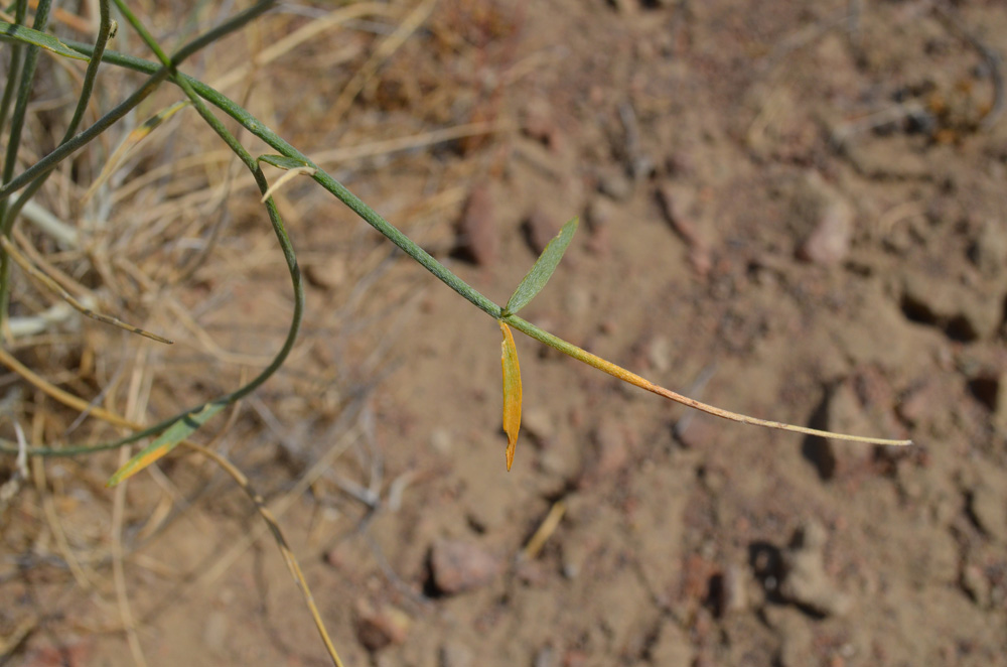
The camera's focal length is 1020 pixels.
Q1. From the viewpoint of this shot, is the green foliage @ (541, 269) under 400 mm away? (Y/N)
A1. Y

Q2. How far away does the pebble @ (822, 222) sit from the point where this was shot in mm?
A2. Roughly 310 mm

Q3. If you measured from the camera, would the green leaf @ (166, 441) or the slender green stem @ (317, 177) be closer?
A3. The slender green stem

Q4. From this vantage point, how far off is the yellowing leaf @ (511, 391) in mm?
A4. Roughly 152 mm

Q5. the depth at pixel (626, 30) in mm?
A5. Roughly 366 mm

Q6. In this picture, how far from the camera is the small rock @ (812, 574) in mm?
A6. Roughly 259 mm

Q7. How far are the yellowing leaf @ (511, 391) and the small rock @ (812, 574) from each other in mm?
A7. Roughly 142 mm

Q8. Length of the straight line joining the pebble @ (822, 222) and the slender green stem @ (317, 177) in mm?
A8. Roughly 200 mm

